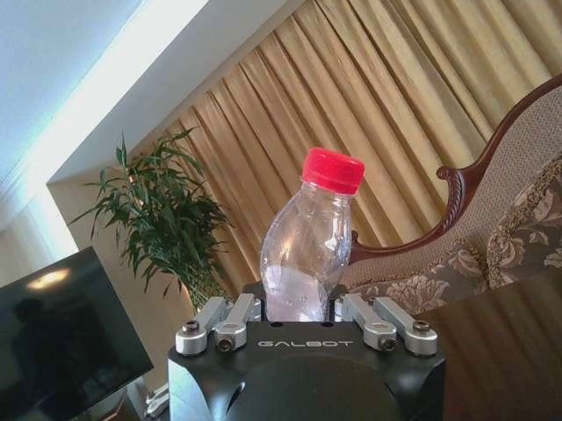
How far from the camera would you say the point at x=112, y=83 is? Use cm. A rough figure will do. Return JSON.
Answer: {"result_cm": 206}
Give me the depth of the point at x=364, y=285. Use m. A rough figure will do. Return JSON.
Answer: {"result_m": 1.63}
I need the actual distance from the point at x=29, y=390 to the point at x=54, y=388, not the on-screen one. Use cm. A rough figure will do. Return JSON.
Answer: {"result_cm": 12}
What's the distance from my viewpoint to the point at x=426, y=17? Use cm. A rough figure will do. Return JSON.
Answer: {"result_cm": 200}
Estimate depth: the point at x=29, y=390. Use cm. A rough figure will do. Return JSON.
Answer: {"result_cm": 196}
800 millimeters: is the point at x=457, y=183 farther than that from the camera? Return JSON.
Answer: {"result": true}
